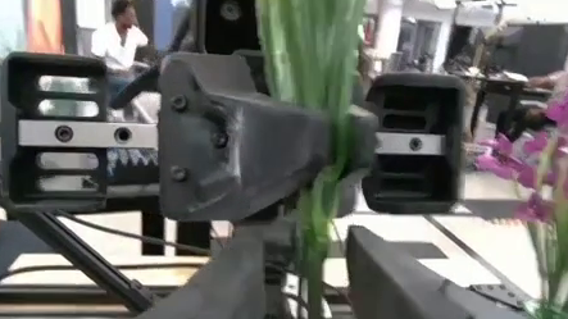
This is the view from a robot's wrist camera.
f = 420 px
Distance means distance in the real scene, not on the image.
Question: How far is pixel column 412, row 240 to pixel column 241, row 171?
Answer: About 278.8 cm.

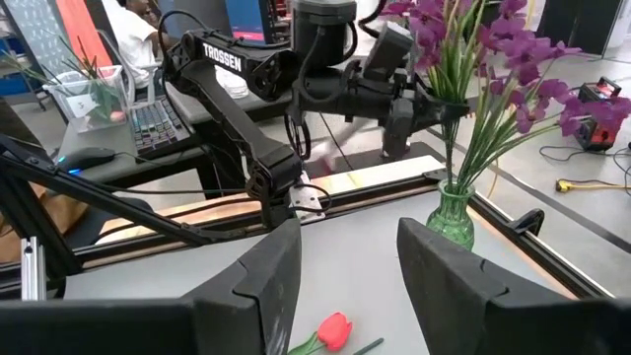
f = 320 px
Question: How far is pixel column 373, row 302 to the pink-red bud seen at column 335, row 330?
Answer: About 8.3 cm.

